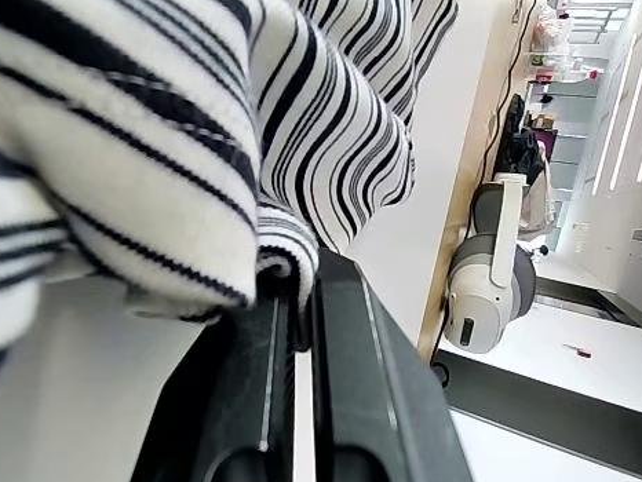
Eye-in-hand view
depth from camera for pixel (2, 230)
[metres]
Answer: Roughly 0.050 m.
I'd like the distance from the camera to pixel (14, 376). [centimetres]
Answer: Depth: 8.2 cm.
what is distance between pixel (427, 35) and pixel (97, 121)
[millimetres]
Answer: Roughly 144 mm.
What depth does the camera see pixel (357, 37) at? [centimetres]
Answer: About 11.8 cm.
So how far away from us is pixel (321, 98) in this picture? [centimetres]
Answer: That's 9.6 cm.
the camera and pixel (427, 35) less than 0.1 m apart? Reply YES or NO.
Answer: NO.
